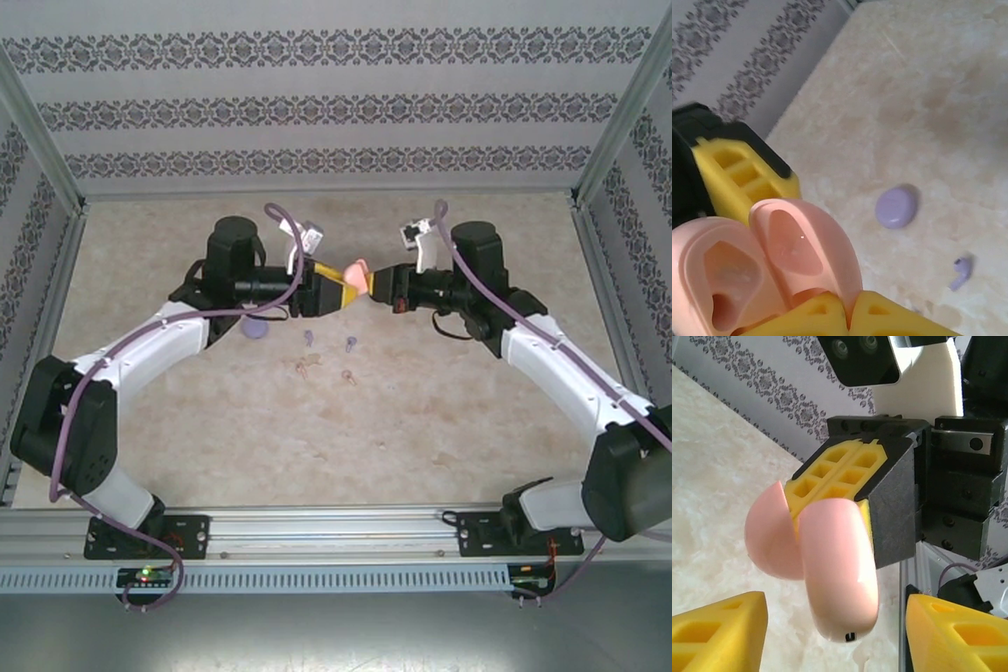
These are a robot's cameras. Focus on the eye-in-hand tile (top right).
the pale pink glossy charging case at (753, 270) distance from viewpoint: 9.0cm
range to the round lilac case at (897, 206): 38.7cm
point (993, 265) vs point (861, 73) closest: point (993, 265)
measured depth of point (940, 19): 53.9cm
